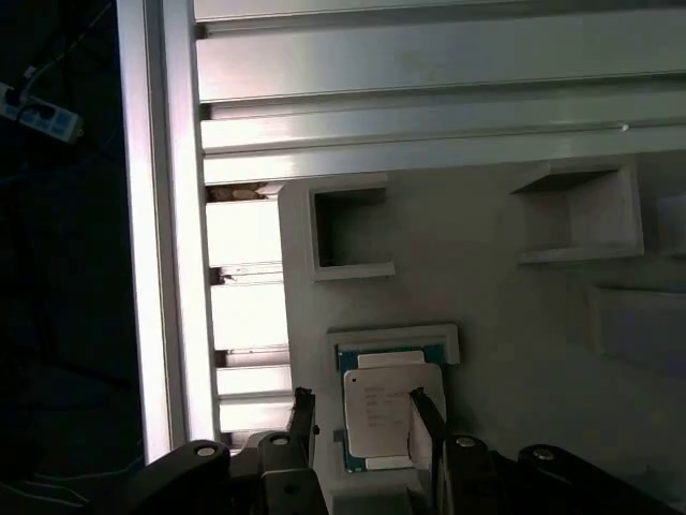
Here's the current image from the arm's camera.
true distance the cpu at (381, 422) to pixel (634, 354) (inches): 4.2
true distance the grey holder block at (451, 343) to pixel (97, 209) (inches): 42.6
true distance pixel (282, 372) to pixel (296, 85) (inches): 5.5
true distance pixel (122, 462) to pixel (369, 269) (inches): 45.2
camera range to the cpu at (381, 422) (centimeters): 18.0
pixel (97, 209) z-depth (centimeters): 103.5
